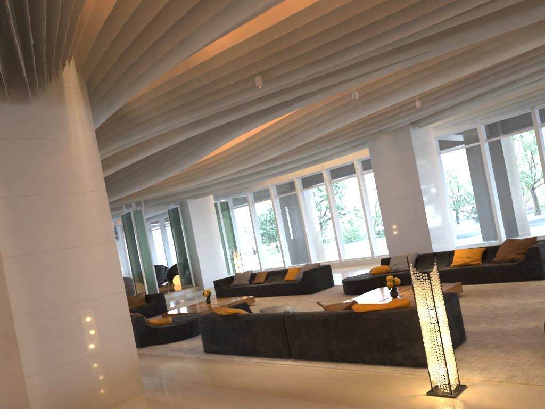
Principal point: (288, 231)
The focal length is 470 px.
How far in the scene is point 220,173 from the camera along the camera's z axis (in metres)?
13.6

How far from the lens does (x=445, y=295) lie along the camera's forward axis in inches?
202

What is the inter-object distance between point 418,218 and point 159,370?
24.5ft

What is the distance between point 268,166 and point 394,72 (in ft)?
20.3

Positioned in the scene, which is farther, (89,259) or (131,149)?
(131,149)

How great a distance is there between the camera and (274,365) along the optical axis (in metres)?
5.83

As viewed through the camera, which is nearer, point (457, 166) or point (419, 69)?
point (419, 69)

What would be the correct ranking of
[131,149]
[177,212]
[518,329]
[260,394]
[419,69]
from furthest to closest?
1. [177,212]
2. [131,149]
3. [419,69]
4. [518,329]
5. [260,394]

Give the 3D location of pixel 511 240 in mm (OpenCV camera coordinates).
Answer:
(4118, 171, 8741)

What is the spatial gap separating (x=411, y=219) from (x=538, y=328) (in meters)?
6.74

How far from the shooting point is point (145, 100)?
6881 millimetres

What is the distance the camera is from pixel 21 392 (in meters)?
4.97

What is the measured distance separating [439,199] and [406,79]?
4.96 m

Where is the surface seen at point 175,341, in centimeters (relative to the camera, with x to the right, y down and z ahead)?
(-204, 196, 848)

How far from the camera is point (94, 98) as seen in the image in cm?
603

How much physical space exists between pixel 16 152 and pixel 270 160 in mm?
8662

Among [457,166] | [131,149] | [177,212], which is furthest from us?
[177,212]

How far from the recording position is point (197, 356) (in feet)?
23.2

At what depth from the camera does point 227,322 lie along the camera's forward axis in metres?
6.65

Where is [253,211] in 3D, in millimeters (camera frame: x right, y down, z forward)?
(-1475, -827, 19458)

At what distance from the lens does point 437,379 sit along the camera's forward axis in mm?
3980

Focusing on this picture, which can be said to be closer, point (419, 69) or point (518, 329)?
point (518, 329)

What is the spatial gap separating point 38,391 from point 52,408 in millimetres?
242
